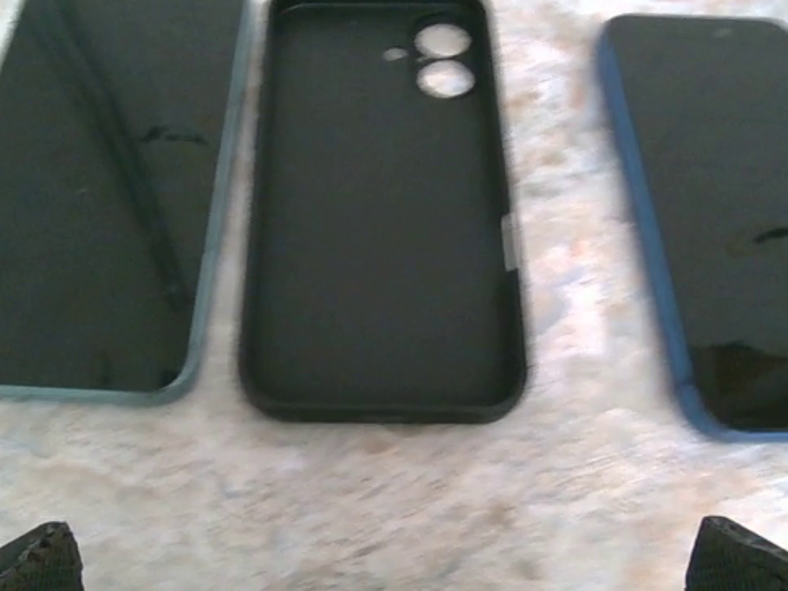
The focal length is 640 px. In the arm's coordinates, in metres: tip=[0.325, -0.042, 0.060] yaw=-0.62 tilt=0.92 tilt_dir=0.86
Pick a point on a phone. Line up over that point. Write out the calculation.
Phone: pixel (69, 284)
Spot straight below the gripper: (357, 582)
Gap right in the image ~ -0.074 m
Gap up in the image ~ 0.069 m
Image right, in the arm's axes = (cos(yaw), sin(yaw)) = (cos(-0.62), sin(-0.62)) = (0.814, -0.581)
Image up, in the arm's axes = (-sin(yaw), cos(yaw)) = (0.581, 0.814)
Move = gap right * image right + gap up * image up = -0.074 * (0.814, -0.581) + 0.069 * (0.581, 0.814) = (-0.020, 0.099) m
New position = tip + move = (0.325, -0.042) + (-0.020, 0.099) = (0.305, 0.057) m
Length of the move = sqrt((-0.020)**2 + 0.099**2) = 0.101 m
Lined up to begin with (within 0.02 m)? 0.101 >= 0.02, so no
